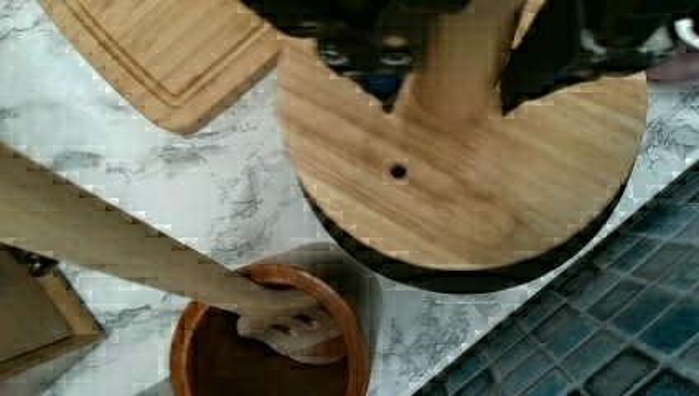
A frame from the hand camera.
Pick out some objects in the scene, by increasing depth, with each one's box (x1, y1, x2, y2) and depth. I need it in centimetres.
wooden slotted spoon: [0, 145, 345, 363], 11.2 cm
wooden utensil crock: [170, 264, 371, 396], 25.1 cm
wooden box: [0, 246, 104, 396], 34.5 cm
wooden cutting board: [40, 0, 279, 134], 36.5 cm

